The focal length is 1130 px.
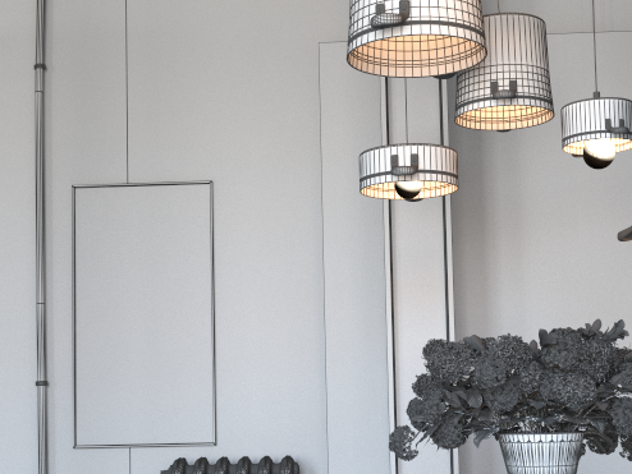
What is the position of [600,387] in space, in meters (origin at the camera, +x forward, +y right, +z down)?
(3.03, 0.77, 0.41)

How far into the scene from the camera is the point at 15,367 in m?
5.74

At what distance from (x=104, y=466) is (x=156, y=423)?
34 cm

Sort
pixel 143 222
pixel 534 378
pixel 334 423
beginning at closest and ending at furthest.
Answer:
pixel 534 378
pixel 334 423
pixel 143 222

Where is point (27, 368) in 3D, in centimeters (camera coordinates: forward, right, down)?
(574, -146, 67)

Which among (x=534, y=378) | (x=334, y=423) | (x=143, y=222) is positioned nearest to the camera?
(x=534, y=378)

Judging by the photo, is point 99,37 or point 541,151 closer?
point 541,151

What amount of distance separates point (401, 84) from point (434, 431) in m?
2.42

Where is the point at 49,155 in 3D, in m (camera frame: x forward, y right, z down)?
(5.89, -1.36, -0.41)

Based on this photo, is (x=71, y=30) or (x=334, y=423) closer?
(x=334, y=423)

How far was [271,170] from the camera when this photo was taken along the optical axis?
5.80 metres

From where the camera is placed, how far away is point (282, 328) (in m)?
5.67

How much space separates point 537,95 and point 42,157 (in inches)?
121

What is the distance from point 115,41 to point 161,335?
5.05ft

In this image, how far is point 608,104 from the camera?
10.0 feet

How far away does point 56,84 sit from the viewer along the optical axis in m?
5.94

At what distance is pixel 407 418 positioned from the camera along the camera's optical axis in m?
4.95

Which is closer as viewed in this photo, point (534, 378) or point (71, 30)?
point (534, 378)

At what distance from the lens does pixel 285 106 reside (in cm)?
584

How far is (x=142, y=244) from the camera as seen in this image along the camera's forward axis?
227 inches

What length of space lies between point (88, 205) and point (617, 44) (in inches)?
108

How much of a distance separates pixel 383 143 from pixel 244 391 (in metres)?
1.47

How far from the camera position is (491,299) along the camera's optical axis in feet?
17.9
